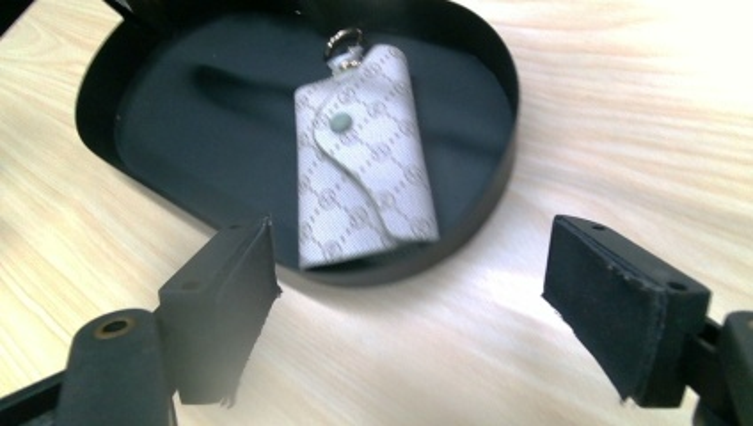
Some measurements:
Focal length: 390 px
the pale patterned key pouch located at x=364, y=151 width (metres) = 0.06
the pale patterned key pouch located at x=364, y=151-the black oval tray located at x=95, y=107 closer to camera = pale patterned key pouch
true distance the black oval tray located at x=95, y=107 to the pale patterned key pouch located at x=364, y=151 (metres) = 0.22
